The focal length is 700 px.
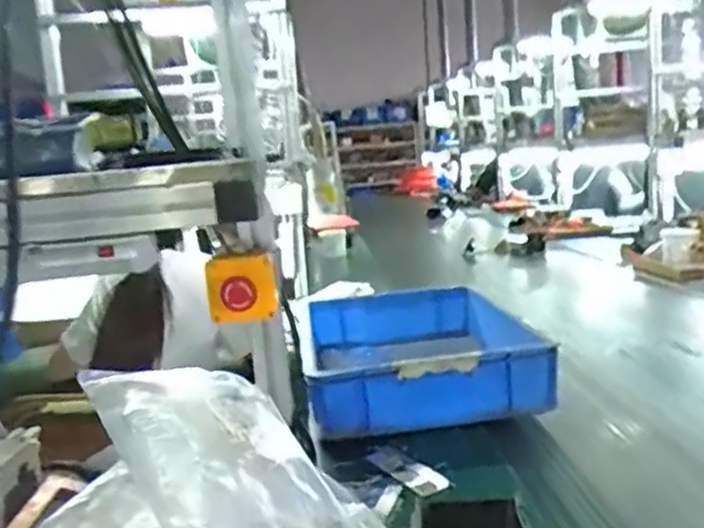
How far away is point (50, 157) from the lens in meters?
0.671

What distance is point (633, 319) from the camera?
251.4cm

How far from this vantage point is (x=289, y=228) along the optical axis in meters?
2.368

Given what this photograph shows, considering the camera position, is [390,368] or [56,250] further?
[390,368]

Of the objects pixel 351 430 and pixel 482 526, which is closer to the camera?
pixel 482 526

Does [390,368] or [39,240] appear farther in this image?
[390,368]

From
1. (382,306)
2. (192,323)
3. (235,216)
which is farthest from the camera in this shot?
(382,306)

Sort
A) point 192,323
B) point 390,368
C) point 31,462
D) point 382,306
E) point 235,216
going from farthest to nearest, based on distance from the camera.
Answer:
1. point 382,306
2. point 192,323
3. point 390,368
4. point 31,462
5. point 235,216

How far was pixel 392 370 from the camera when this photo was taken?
3.720 ft

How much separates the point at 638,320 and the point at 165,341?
1.721m

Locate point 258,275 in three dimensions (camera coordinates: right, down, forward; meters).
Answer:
(-0.096, 0.012, 0.716)

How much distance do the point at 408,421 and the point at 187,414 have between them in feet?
1.790

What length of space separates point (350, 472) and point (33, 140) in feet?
2.166

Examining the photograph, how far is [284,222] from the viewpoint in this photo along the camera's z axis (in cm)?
232.1

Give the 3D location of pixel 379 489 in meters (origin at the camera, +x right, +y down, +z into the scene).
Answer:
(0.038, 0.311, 0.957)

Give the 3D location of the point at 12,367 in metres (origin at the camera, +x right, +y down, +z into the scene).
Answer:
(-0.878, 0.268, 1.801)

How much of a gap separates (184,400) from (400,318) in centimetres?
103.6

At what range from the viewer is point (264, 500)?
625mm

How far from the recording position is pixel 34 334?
2104 millimetres

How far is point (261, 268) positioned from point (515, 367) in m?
0.587

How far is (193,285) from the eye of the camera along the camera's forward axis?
4.792 ft

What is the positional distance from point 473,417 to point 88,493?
659 mm

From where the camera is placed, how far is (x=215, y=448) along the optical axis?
65.4 cm
